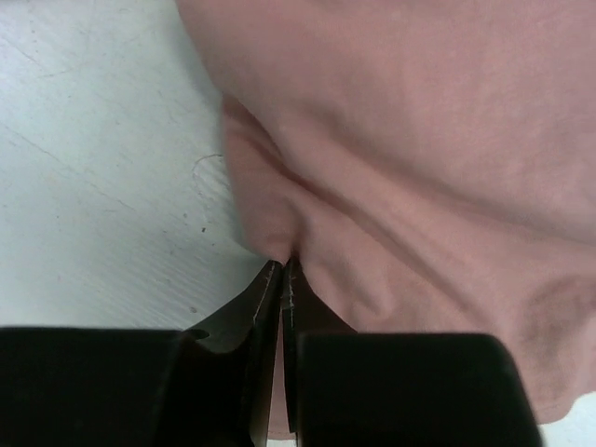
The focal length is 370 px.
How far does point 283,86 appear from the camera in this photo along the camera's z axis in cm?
12.1

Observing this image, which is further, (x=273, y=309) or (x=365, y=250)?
(x=365, y=250)

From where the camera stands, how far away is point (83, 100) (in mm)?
129

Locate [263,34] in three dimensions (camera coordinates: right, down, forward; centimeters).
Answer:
(-1.1, -6.2, 11.6)

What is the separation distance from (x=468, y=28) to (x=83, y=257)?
0.552 feet

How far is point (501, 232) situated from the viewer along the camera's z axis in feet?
0.468

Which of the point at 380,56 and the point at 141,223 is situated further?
the point at 141,223

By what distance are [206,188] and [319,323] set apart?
78 millimetres

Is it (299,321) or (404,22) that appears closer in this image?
(299,321)

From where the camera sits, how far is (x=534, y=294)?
15.1cm

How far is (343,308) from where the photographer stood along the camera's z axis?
15.1 centimetres

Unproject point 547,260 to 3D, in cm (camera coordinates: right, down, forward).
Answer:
(10.0, 1.3, 14.5)

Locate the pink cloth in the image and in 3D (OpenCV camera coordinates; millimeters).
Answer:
(420, 141), at (42, -31, 126)

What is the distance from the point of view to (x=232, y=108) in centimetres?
12.8

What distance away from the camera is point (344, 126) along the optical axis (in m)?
0.126

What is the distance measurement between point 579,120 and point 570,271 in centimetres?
6.0

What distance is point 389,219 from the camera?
0.137 metres

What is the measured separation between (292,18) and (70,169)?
0.324 feet
